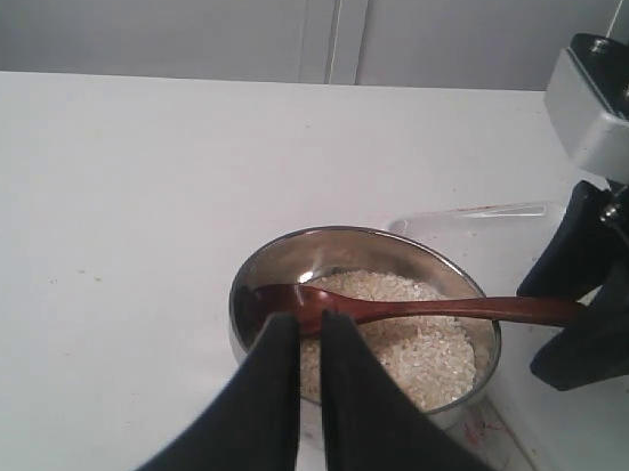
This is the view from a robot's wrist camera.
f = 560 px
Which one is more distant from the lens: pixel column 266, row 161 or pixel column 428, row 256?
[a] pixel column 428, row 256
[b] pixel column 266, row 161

b

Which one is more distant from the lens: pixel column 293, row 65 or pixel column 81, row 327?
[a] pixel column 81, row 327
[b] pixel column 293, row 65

b

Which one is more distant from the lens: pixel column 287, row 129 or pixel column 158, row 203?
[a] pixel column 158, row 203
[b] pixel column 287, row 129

b

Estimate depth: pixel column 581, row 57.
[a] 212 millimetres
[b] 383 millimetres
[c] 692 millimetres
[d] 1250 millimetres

a

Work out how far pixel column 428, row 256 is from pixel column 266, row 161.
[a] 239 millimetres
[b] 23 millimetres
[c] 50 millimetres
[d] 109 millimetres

a

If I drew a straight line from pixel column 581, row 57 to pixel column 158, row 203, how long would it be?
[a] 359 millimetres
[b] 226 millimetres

a

